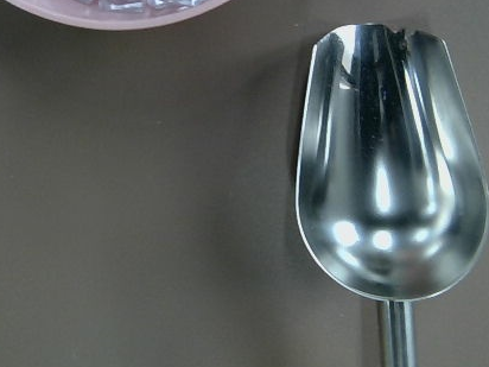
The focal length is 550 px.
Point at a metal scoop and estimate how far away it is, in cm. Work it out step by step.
Pixel: (392, 196)
Edge pixels: (298, 213), (488, 213)
Span in the image = 488 - 298 = 190 px
Real span ~ 9.6 cm
Depth = focal length * real span / span in the image = 550 * 9.6 / 190 = 27.8 cm
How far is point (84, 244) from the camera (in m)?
0.34
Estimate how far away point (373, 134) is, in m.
0.30
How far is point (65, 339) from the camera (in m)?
0.35
